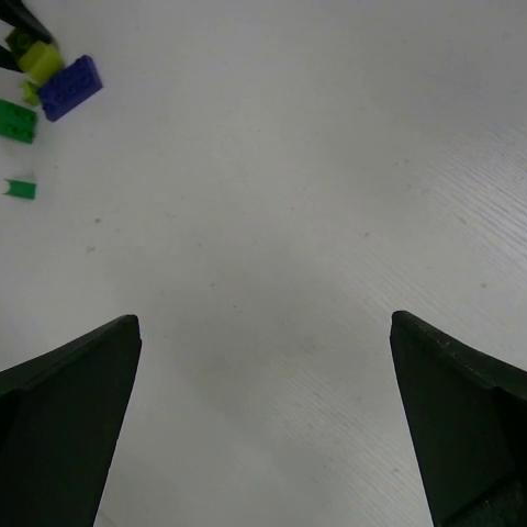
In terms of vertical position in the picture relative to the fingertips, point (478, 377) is further down.
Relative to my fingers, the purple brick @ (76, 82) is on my left.
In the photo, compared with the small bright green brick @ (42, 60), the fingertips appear lower.
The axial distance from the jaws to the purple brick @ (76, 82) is 0.296 metres.
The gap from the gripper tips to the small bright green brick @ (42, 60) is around 0.377 metres.
